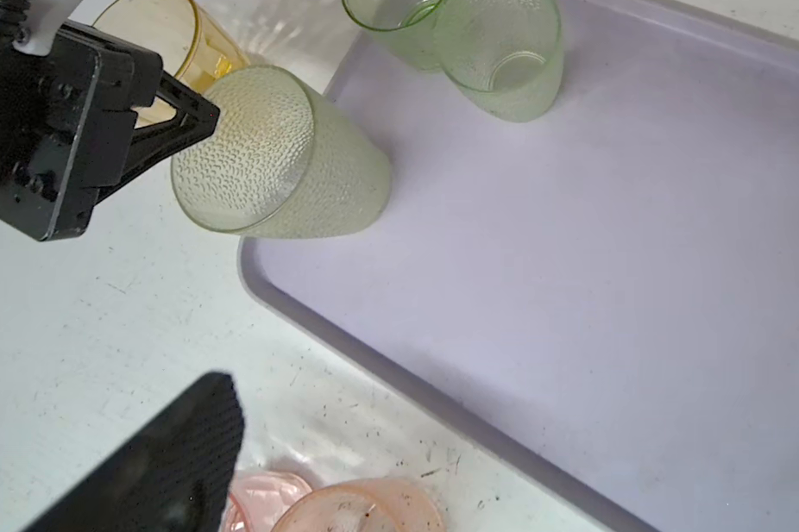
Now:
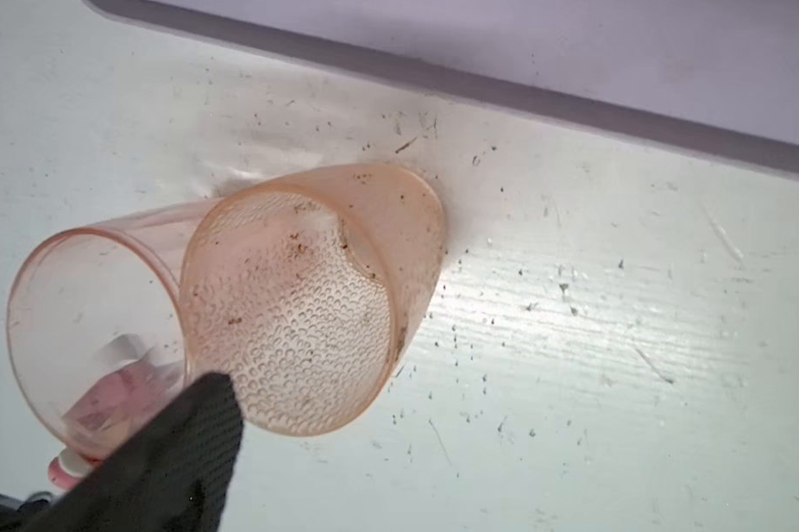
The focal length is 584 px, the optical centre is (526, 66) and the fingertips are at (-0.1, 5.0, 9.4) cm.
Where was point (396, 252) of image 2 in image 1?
out of view
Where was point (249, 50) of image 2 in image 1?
[339, 354]
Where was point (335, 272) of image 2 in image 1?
out of view
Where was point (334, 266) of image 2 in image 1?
out of view
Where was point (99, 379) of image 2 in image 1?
out of view
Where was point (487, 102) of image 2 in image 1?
[502, 457]
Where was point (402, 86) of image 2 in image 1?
[442, 422]
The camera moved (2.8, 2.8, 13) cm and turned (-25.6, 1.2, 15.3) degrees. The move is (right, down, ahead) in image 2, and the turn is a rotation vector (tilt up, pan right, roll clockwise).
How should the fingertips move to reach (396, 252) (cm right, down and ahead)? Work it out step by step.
Match in image 1: out of view, so can't triangulate
Depth by eye ≈ 17.6 cm
Right of the camera ≈ -3.9 cm
Down from the camera ≈ 5.2 cm
Offset = (right, down, depth) − fingertips = (-3.9, 5.2, 17.6) − (-0.1, 5.0, 9.4) = (-3.8, 0.2, 8.2) cm
Between the fingers? no
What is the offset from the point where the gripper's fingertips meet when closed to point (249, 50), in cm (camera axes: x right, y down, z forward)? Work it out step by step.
Match in image 1: (339, 354)
Lens distortion: small
Without the rotation = (339, 354) rotated by (25.6, -1.2, -15.3) degrees = (389, 111)
Disparity in x = 389 − 249 = 140 px
Pixels from centre = 389 − 526 = -137 px
Depth = (focal length × move right − pixels from centre × move ahead) ÷ disparity = (584 × 2.8 − (-137) × 13) ÷ 140 = (1635.2 − (-1781)) ÷ 140 = 3416.2 ÷ 140 = 24.4 cm
Right of the camera = (x − centre x) × depth ÷ focal length = (249 − 526) × 24.4 ÷ 584 = -11.6 cm
Down from the camera = (y − centre y) × depth ÷ focal length = (50 − 66) × 24.4 ÷ 584 = -0.7 cm
Offset = (right, down, depth) − fingertips = (-11.6, -0.7, 24.4) − (-0.1, 5.0, 9.4) = (-11.5, -5.7, 15.0) cm
Between the fingers? no
